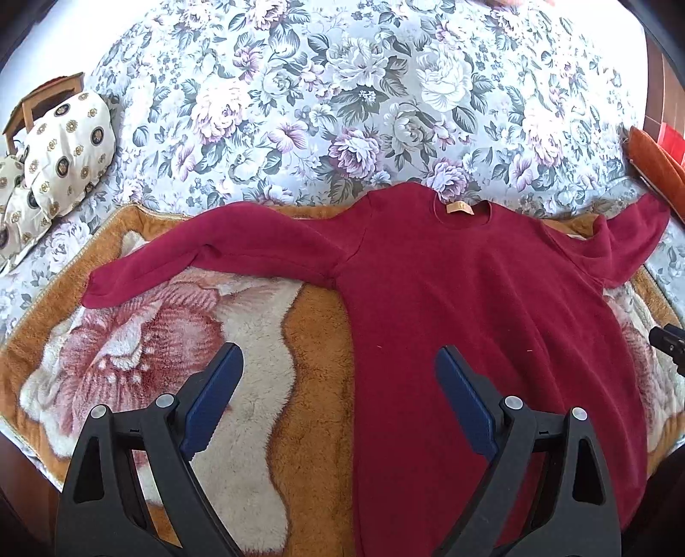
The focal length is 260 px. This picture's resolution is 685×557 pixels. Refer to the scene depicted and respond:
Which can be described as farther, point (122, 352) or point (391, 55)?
point (391, 55)

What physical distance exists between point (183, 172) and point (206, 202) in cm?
7.5

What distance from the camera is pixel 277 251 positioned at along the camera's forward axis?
0.937 feet

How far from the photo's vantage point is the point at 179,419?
0.200 feet

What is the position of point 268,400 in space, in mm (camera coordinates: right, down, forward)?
(-54, 91, 180)

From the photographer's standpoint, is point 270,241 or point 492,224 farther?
point 492,224

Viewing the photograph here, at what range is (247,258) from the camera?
289 mm

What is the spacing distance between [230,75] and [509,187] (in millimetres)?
529

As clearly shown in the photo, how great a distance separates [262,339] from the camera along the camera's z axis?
0.736ft

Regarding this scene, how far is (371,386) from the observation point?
17.8cm

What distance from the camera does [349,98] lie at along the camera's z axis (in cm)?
34.5

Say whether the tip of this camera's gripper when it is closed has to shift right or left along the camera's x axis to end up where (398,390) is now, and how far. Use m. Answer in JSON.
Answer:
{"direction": "right", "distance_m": 0.042}

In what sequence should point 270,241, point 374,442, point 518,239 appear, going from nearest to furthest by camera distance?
point 374,442, point 270,241, point 518,239

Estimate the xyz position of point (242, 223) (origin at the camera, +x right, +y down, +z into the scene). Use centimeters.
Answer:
(-11.5, -6.7, 29.2)

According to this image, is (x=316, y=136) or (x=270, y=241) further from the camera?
(x=316, y=136)

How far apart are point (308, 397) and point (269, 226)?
193mm

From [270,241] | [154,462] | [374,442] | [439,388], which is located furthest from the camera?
[270,241]

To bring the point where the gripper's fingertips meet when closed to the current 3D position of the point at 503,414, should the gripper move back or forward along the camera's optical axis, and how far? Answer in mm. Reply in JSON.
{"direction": "back", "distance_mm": 67}

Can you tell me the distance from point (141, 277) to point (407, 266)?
31.9cm

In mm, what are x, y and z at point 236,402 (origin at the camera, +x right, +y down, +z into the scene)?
(-79, 93, 177)

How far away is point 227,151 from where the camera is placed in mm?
376

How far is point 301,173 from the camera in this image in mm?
390

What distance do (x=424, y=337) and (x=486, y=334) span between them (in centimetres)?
5.9

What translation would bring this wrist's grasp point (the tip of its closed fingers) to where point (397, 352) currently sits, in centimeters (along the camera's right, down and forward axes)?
(4.6, 2.1, 6.7)

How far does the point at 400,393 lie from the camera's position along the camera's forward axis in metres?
0.172

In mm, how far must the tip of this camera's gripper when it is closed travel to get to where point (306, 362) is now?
87

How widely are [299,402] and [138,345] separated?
0.173 meters
